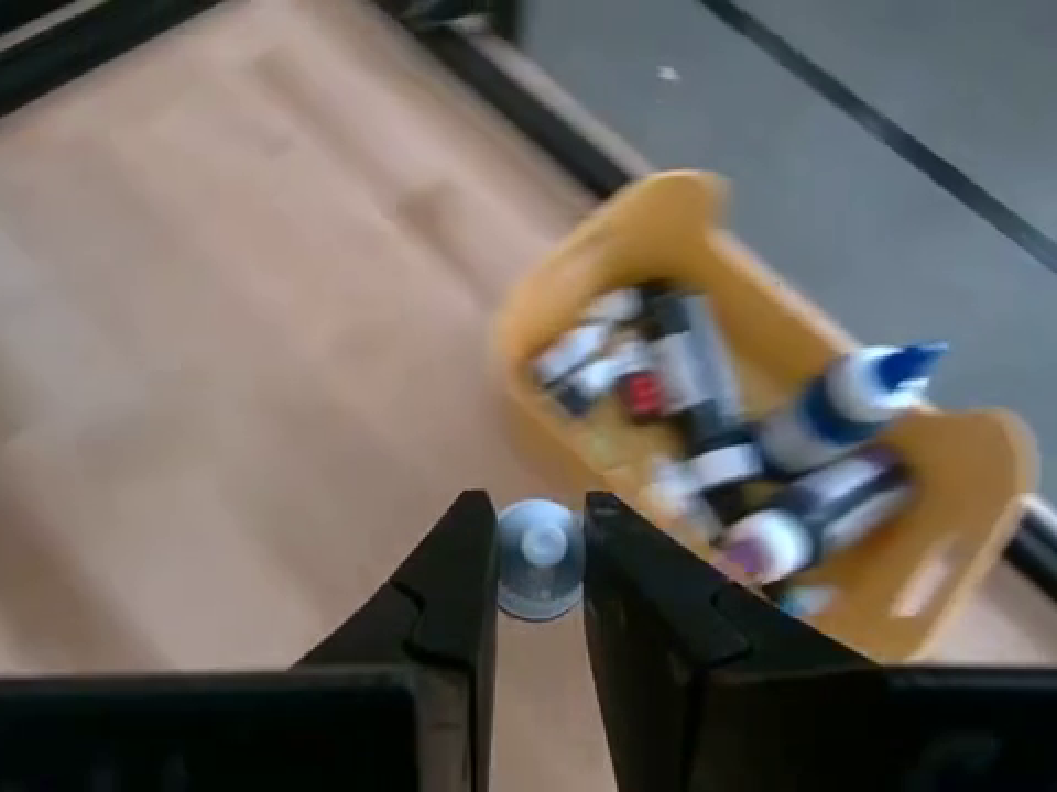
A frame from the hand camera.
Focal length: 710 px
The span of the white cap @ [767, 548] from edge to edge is 3cm.
